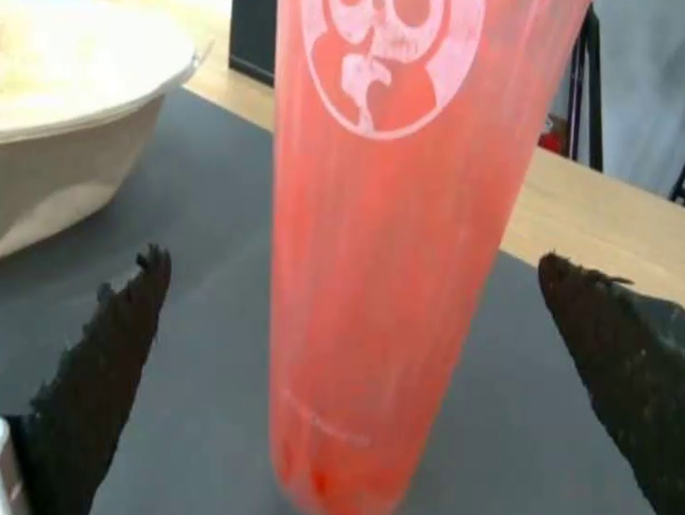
the spot at (576, 237) behind the spot at (408, 424) (depth) = 19 cm.
more remote of the spot at (557, 401) and the spot at (520, 510) = The spot at (557, 401).
camera-nearest of the spot at (215, 296) and the spot at (657, 274) = The spot at (215, 296).
the spot at (532, 355) z-depth = 24 cm.
